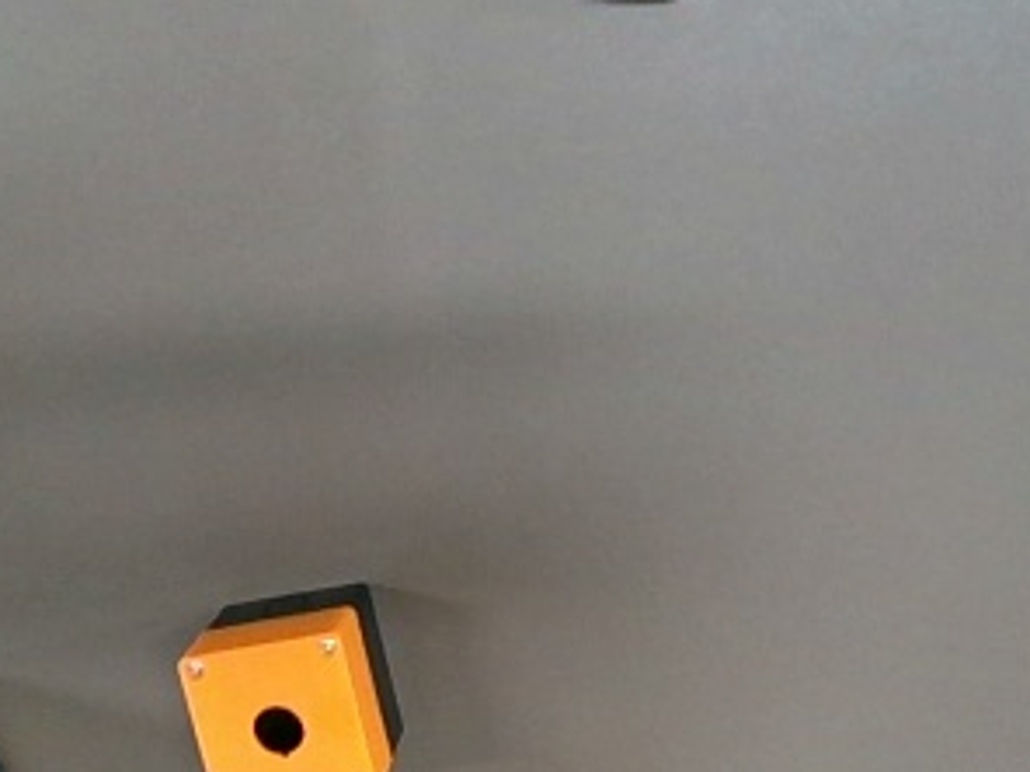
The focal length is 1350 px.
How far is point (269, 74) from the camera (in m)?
0.573
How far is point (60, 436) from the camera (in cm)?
60.8
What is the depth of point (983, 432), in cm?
58.7
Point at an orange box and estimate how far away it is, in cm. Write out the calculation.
Position in the image: (287, 683)
Endpoints: (192, 729), (392, 682)
Apparent size = √((392 - 192)² + (729 - 682)²) = 205 px
Real size ≈ 8.7 cm
Depth = focal length · real size / apparent size = 1350 · 8.7 / 205 = 57.3 cm
